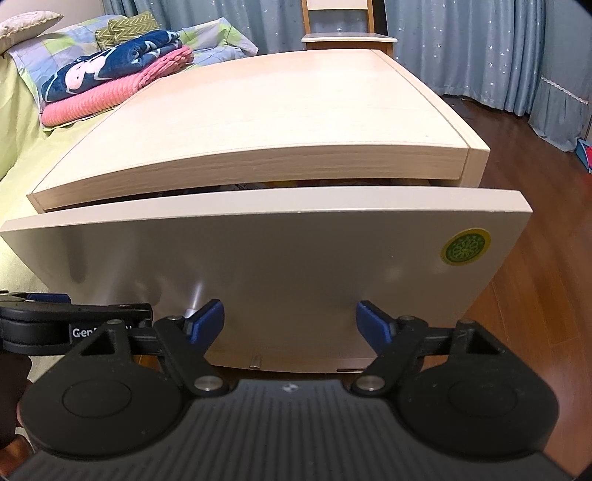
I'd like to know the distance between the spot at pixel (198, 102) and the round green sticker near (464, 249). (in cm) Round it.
25 centimeters

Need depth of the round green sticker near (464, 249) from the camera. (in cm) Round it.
11 centimeters

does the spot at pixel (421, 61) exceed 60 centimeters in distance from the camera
Yes

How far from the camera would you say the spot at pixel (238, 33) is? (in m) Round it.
1.12 meters

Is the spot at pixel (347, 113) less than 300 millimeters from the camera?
Yes

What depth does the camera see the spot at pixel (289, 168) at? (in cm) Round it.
15 centimeters

